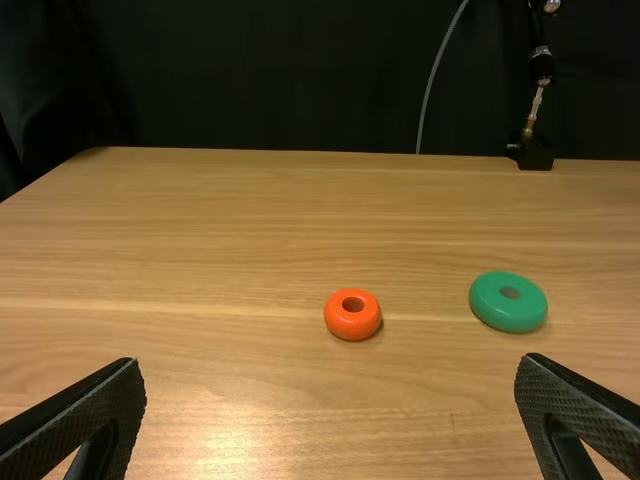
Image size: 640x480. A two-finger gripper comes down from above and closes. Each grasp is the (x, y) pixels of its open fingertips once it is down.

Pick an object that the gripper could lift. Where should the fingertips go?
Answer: [[311, 317], [393, 324]]

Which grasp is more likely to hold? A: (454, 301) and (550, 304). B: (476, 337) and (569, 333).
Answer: A

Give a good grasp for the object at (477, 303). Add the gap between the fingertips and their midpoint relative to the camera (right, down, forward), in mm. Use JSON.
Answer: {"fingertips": [[456, 289], [558, 326]], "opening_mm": 79, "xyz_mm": [146, 56, 314]}

